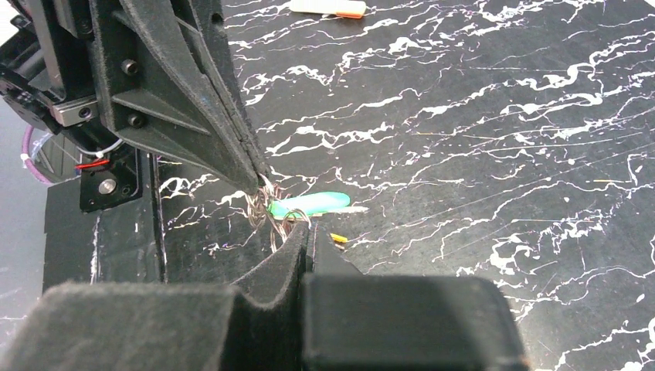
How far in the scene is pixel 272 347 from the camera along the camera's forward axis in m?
0.055

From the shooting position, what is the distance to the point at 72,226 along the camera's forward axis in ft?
1.230

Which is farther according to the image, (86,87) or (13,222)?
(13,222)

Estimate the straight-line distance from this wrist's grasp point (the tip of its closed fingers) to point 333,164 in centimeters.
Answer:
23.9

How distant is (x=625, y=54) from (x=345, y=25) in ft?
1.211

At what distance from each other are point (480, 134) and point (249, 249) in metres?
0.289

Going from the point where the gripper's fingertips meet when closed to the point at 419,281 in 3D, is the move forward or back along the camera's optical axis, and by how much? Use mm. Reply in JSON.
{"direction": "back", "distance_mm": 116}

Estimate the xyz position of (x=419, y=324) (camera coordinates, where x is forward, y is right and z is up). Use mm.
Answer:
(31, 8, -12)

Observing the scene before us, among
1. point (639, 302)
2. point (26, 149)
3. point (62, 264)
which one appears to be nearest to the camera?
point (639, 302)

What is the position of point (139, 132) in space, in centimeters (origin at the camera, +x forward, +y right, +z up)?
(17.4, -9.9, 2.9)

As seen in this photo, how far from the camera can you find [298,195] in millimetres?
369

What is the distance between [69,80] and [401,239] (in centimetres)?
28.3

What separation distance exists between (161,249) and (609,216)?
458mm

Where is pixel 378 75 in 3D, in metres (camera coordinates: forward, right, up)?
(0.444, 0.067, 0.151)

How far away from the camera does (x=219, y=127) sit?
0.502ft

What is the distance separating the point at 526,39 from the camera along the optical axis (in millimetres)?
453

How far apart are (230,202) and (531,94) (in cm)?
38.2

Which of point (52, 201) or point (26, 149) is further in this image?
point (26, 149)

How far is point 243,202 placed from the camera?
37.0 centimetres

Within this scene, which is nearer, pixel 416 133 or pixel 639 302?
pixel 639 302

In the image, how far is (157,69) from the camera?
6.03 inches

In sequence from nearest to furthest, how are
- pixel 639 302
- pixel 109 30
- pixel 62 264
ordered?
1. pixel 109 30
2. pixel 639 302
3. pixel 62 264

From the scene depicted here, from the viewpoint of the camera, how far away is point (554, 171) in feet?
1.168

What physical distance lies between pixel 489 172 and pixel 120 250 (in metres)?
0.408

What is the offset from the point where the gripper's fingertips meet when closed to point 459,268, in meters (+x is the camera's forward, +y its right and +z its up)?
(0.167, 0.133, -0.058)

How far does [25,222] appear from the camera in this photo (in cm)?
38.2

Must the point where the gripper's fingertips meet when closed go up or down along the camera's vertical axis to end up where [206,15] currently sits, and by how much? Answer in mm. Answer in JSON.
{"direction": "up", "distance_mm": 96}
